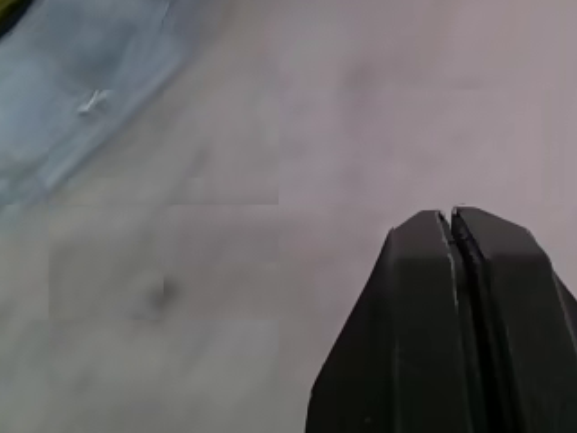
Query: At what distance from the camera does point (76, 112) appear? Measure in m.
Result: 0.126 meters
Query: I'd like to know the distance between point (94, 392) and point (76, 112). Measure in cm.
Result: 4.7 centimeters
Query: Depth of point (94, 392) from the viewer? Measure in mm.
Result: 123 millimeters
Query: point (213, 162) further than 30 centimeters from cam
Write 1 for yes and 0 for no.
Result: 0
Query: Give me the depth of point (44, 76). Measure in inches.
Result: 5.0 inches
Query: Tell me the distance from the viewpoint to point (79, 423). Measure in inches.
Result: 4.8 inches
